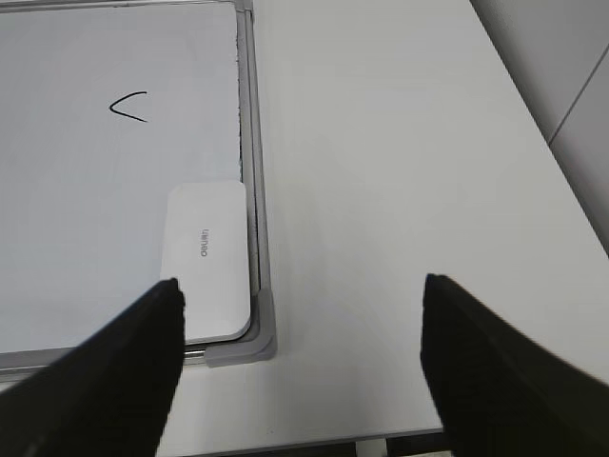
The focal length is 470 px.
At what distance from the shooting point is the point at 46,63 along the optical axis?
1.626 ft

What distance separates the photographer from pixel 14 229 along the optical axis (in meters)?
0.374

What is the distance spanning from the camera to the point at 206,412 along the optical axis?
301 mm

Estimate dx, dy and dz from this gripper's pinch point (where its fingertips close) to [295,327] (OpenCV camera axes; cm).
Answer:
(-0.7, 5.8, 21.2)

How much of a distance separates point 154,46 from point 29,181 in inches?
7.94

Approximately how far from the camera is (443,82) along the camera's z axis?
1.594 ft

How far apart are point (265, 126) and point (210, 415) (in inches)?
10.26

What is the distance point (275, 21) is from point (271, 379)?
40.8 cm

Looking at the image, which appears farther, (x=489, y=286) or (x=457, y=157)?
(x=457, y=157)

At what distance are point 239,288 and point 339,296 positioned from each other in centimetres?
7.8

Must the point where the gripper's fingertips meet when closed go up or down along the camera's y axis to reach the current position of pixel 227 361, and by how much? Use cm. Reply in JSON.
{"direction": "down", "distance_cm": 7.4}

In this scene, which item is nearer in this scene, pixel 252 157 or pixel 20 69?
pixel 252 157

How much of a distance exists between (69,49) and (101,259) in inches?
10.99

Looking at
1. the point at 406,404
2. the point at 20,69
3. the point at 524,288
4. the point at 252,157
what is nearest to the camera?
the point at 406,404

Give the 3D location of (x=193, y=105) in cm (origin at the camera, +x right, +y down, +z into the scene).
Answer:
(-11.0, -10.3, 45.7)

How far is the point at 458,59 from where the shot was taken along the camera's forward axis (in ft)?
1.664

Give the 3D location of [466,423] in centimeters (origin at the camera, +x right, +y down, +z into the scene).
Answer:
(3.2, 4.3, 9.5)

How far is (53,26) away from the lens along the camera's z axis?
0.533 meters

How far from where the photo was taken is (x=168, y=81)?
0.478m

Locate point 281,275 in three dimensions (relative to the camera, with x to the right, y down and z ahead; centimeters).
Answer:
(-2.0, 4.9, 35.7)

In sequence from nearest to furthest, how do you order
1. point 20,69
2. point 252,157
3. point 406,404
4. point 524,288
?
point 406,404 → point 524,288 → point 252,157 → point 20,69

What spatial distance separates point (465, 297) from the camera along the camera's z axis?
105 mm

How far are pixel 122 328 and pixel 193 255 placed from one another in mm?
249

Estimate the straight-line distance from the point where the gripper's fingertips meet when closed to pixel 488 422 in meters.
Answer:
0.051

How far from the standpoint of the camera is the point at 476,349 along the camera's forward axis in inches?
3.52

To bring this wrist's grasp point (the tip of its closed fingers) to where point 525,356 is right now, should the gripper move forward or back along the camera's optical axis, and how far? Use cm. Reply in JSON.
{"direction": "back", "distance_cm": 3.9}

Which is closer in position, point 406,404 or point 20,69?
point 406,404
